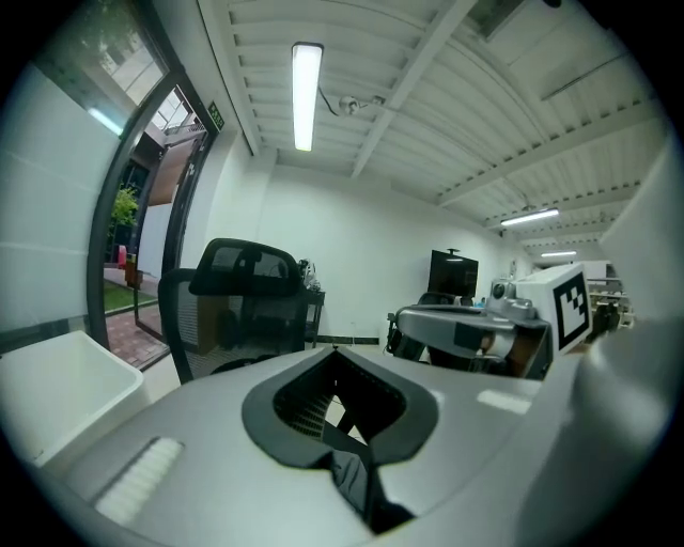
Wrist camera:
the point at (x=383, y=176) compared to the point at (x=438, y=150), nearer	point at (x=438, y=150)
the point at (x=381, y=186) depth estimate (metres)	2.54
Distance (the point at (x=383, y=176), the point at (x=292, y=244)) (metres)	1.96
